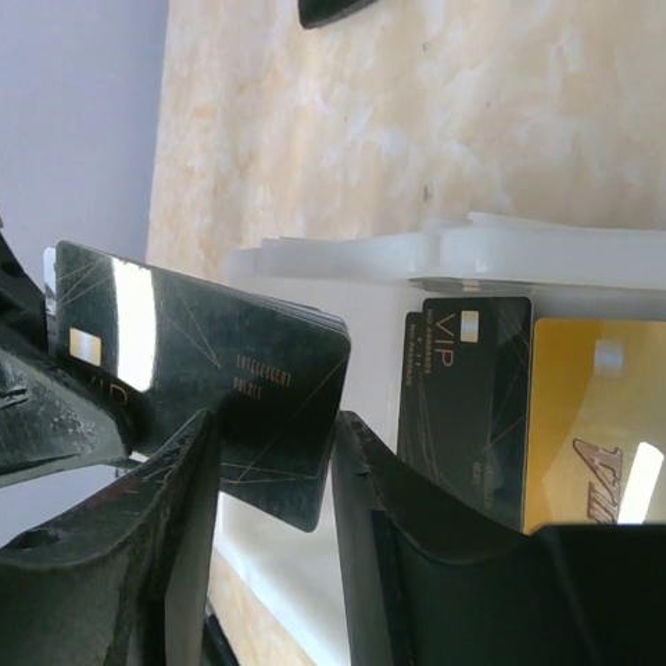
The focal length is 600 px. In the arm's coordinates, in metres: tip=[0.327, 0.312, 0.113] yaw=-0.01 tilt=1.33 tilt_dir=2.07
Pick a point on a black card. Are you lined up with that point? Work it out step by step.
Black card: pixel (207, 347)
Where the gripper would land if it went straight down: (280, 419)
Offset right in the image ≈ -0.002 m
Offset up in the image ≈ 0.017 m
Image right, in the arm's axes = (cos(yaw), sin(yaw)) = (cos(-0.01), sin(-0.01)) = (1.000, -0.010)
Image up, in the arm's axes = (-sin(yaw), cos(yaw)) = (0.010, 1.000)
Move = offset right × image right + offset up × image up = -0.002 × (1.000, -0.010) + 0.017 × (0.010, 1.000) = (-0.002, 0.017) m
New position = tip + move = (0.327, 0.312) + (-0.002, 0.017) = (0.325, 0.329) m
Distance to move = √((-0.002)² + 0.017²) = 0.017 m
Lined up (within 0.02 m)? 0.017 < 0.02, so yes
